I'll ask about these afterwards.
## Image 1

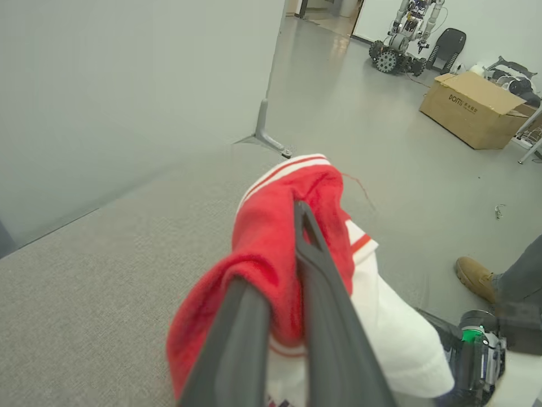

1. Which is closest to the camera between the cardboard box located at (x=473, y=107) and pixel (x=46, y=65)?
Comparing the cardboard box located at (x=473, y=107) and pixel (x=46, y=65), the smaller distance from the camera belongs to pixel (x=46, y=65).
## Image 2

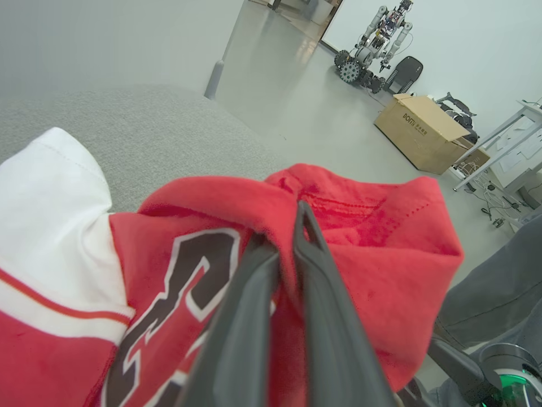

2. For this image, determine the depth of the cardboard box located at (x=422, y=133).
The camera's distance to the cardboard box located at (x=422, y=133) comes out to 192.4 cm.
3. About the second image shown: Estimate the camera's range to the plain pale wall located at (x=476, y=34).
In camera coordinates, the plain pale wall located at (x=476, y=34) has a depth of 288.6 cm.
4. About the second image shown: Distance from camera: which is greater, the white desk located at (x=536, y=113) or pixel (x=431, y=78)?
Between the white desk located at (x=536, y=113) and pixel (x=431, y=78), the one lying at greater depth is pixel (x=431, y=78).
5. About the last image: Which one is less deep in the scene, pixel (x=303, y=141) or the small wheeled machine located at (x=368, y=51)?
Measured from the camera, the closer of pixel (x=303, y=141) and the small wheeled machine located at (x=368, y=51) is pixel (x=303, y=141).
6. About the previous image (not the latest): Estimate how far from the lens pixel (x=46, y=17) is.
Pixel (x=46, y=17) appears at a camera distance of 45.8 cm.
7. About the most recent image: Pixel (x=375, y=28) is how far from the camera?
The range from the camera to pixel (x=375, y=28) is 289.4 cm.
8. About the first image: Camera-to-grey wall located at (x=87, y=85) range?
From where the picture was taken, the grey wall located at (x=87, y=85) is about 58.0 cm away.
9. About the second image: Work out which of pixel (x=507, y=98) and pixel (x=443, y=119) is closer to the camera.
When pixel (x=507, y=98) and pixel (x=443, y=119) are compared by distance to the camera, the closer is pixel (x=443, y=119).
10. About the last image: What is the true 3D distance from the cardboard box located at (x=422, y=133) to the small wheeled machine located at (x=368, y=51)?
The distance from the cardboard box located at (x=422, y=133) to the small wheeled machine located at (x=368, y=51) is 151.1 cm.
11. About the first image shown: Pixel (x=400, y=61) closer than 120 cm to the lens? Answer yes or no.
No
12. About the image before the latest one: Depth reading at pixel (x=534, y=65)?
The camera's distance to pixel (x=534, y=65) comes out to 279.3 cm.
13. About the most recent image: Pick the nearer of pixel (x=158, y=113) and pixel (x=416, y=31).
Of the two, pixel (x=158, y=113) and pixel (x=416, y=31), the one nearest the camera is pixel (x=158, y=113).
